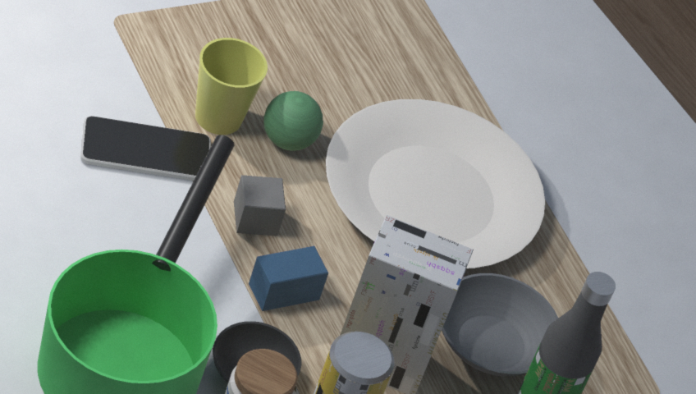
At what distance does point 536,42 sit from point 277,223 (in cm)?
49.4

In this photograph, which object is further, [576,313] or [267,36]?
[267,36]

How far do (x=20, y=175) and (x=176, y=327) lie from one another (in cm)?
26.1

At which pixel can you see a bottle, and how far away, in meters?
(571, 343), 2.529 meters

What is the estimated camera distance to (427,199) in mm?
2833

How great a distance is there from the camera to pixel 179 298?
101.84 inches

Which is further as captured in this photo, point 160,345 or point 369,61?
point 369,61

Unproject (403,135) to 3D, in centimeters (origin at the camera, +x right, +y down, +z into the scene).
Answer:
(6.3, -7.0, 288.6)

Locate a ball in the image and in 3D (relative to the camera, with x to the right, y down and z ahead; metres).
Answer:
[293, 121], at (-0.060, -0.084, 2.792)

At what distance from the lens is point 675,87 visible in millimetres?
4339

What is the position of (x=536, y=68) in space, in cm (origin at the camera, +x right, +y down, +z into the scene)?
(22.5, -15.4, 302.6)

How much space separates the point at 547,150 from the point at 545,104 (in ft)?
0.247

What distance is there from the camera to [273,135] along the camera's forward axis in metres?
2.806

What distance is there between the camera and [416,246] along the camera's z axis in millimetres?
2543

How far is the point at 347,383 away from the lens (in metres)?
2.490

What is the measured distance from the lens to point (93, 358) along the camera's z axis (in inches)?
101.43

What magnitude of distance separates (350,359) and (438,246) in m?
0.151

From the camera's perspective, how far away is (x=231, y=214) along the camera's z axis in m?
2.755

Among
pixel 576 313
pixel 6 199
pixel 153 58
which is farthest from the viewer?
pixel 153 58
